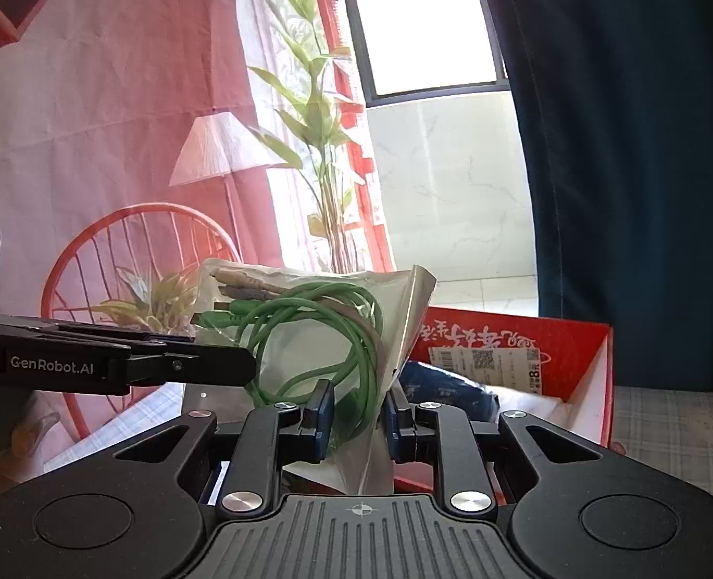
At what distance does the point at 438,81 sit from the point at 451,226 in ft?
2.628

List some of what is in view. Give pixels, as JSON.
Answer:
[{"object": "red wire chair", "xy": [131, 266]}]

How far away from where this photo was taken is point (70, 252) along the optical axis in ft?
1.533

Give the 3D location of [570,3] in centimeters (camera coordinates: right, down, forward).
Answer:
(23.1, -31.2, 28.8)

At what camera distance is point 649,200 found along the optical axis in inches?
12.91

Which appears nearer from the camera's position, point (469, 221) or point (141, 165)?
point (141, 165)

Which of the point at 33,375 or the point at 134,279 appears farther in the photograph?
the point at 134,279

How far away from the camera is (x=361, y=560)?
0.043 metres

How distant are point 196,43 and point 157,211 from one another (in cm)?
33.4

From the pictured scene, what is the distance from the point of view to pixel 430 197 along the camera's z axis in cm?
201.0

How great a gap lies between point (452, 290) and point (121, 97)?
5.923ft

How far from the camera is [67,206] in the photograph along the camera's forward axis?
1.490 ft

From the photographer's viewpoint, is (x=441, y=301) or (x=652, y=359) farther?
(x=441, y=301)

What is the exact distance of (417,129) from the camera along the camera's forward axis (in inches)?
74.40

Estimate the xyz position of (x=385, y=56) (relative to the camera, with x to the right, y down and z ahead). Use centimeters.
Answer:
(15.6, -128.6, 187.1)

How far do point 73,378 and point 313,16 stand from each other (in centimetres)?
100.8

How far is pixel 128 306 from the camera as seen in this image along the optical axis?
560 mm

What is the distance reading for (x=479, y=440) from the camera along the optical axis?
0.280ft
